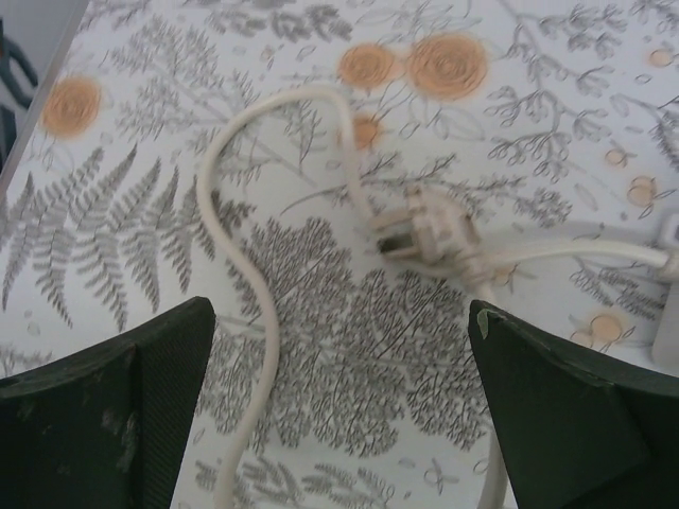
Prompt: How far does the arm still need to advance before the fingertips are even with the white plug at <427, 234> (mm)? Digits only.
Response: 34

Prompt: distance left right from fingers to the white plug at <427, 234> (mm)? Digits only. Positive means left.
Response: -35

